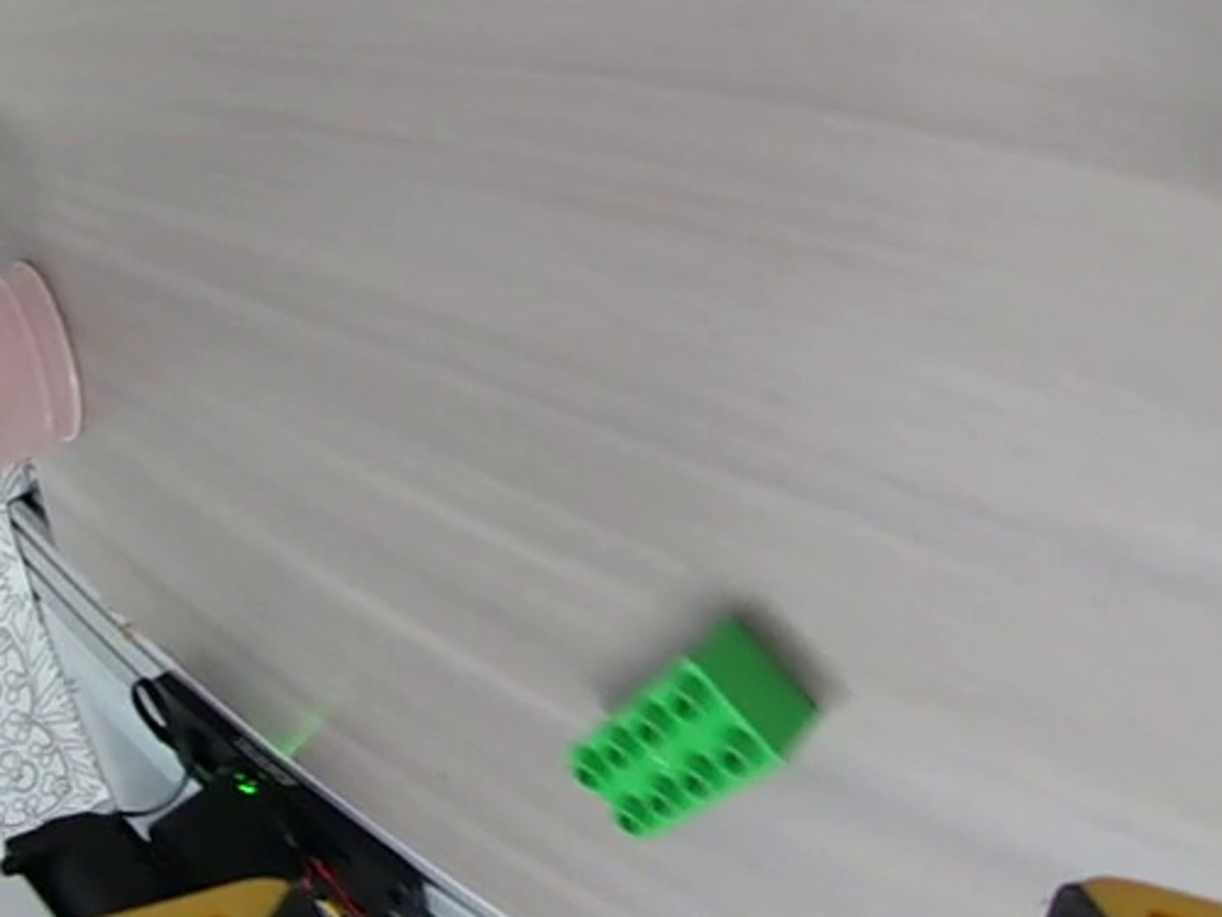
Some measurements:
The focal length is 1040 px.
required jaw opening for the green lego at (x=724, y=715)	3.1 centimeters
